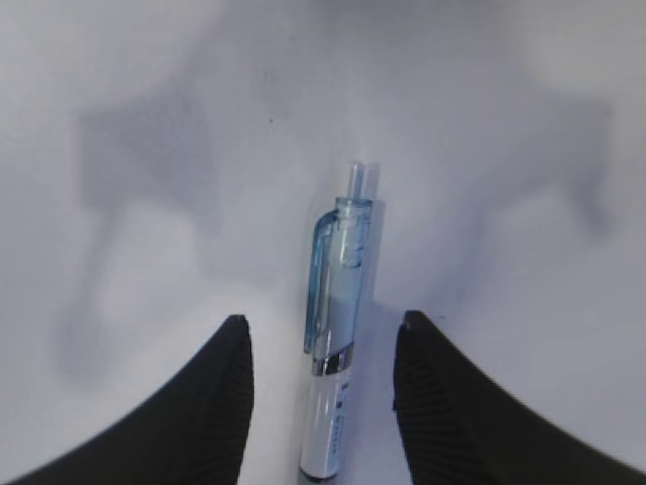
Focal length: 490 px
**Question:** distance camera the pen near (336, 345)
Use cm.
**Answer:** 14.5

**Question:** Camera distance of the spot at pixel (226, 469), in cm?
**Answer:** 9.4

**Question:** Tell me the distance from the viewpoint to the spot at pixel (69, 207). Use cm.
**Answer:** 14.9

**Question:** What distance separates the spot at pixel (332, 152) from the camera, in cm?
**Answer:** 14.6

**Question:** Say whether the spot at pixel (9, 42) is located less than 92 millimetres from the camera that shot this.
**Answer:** no

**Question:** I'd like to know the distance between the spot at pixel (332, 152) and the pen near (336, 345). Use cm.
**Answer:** 5.7

